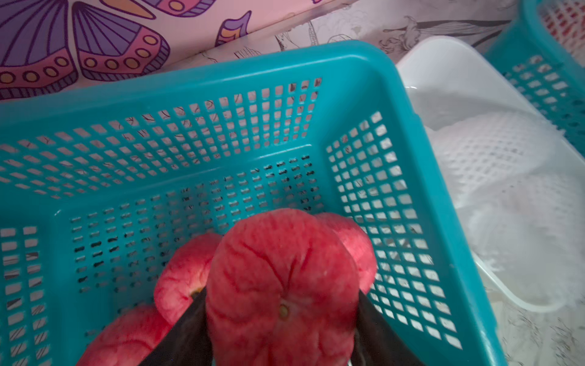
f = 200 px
- Depth comparison between the point at 226,31 and the point at 172,243: which is farther?
Options: the point at 172,243 | the point at 226,31
- the point at 226,31
- Which is nearer to the camera, would you say: the point at 280,304 or the point at 471,173?
Options: the point at 471,173 | the point at 280,304
- the point at 280,304
- distance from camera to the point at 190,210?
Options: 4.2 centimeters | 7.2 centimeters | 21.1 centimeters | 12.3 centimeters
- 21.1 centimeters
- What is the distance between the point at 51,327 and the point at 226,31, measured point to point?
Options: 15.1 centimeters | 33.0 centimeters
- 33.0 centimeters
- Give me the range from the camera to the point at 51,327.
Options: 35.0 centimeters | 17.4 centimeters
- 17.4 centimeters
